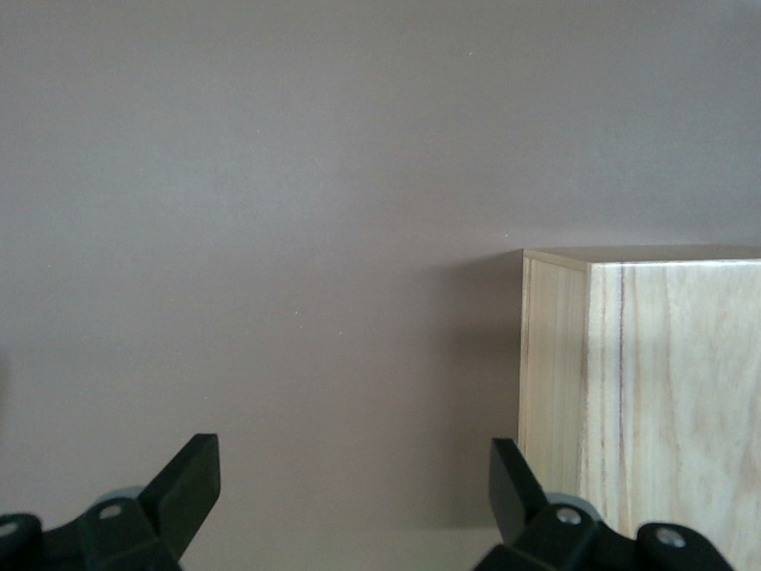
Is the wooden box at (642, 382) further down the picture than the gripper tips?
no
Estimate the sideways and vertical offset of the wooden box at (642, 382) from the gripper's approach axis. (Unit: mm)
247 mm right, then 44 mm down
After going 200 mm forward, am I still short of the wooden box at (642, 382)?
yes
